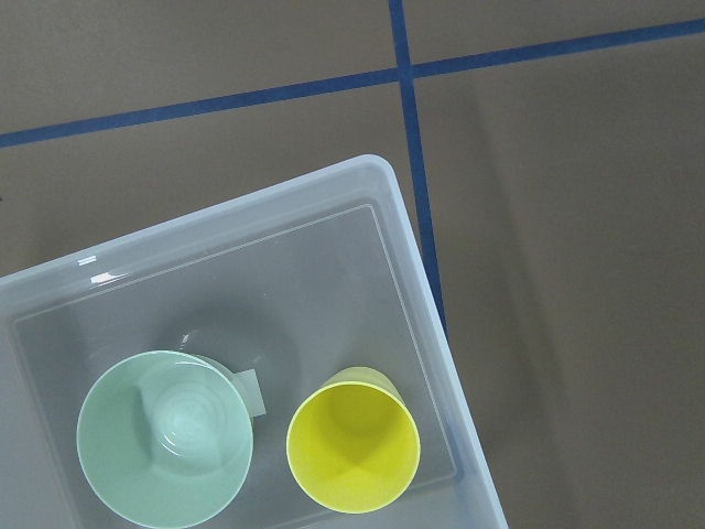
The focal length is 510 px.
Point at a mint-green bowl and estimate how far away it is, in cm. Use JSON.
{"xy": [166, 446], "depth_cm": 37.8}
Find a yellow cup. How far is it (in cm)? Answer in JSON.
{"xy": [353, 452], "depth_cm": 34.7}
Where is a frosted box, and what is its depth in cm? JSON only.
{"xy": [332, 254], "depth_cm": 37.3}
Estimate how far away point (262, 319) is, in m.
0.377
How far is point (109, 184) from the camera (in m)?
0.381
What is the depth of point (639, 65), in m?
0.358
